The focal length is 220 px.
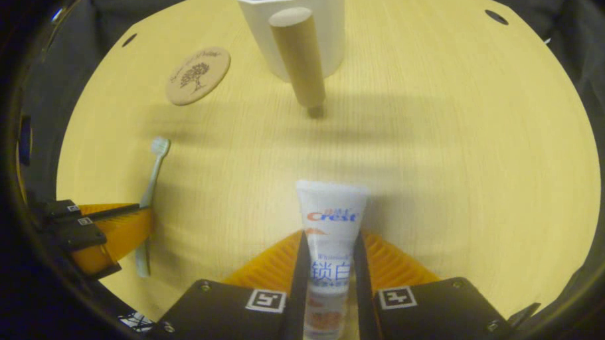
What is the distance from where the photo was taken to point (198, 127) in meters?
0.192

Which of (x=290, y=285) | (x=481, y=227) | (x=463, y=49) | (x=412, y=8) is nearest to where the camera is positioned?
(x=290, y=285)

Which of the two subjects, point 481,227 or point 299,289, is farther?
point 481,227

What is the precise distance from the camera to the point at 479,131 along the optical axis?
14.2 cm

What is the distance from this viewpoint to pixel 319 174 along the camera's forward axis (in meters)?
0.162

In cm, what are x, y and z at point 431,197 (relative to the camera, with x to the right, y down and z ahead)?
(9.8, 2.7, 14.2)

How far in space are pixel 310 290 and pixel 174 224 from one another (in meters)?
0.142

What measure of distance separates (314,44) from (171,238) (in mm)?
220

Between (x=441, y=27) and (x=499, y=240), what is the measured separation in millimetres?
295

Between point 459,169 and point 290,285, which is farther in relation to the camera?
point 459,169

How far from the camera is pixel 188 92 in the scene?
0.662 ft

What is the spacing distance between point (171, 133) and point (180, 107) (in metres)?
0.035

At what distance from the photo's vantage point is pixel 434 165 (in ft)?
0.480

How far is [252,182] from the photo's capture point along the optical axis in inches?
6.69

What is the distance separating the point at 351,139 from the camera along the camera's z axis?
0.535 ft

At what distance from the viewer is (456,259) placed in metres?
0.126

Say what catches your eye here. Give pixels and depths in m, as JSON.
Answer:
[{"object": "toothpaste", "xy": [331, 237], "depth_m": 0.123}, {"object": "coaster", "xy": [197, 75], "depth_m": 0.205}]

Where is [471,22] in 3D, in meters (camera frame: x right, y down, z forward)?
(0.254, -0.255, 0.167)
